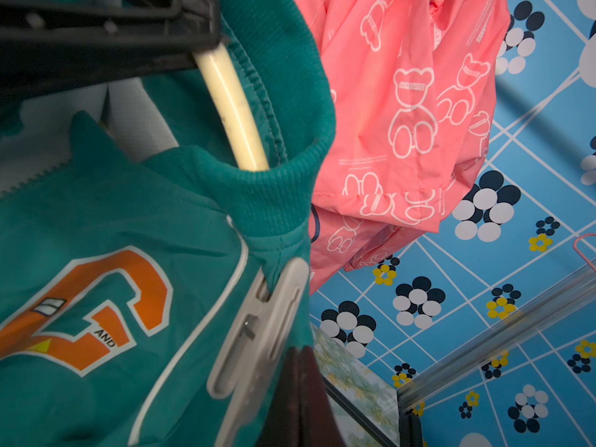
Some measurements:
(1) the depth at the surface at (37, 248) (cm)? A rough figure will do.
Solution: 11 cm
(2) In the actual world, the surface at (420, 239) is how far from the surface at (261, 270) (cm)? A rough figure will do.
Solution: 55 cm
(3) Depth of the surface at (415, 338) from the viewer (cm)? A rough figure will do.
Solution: 65 cm
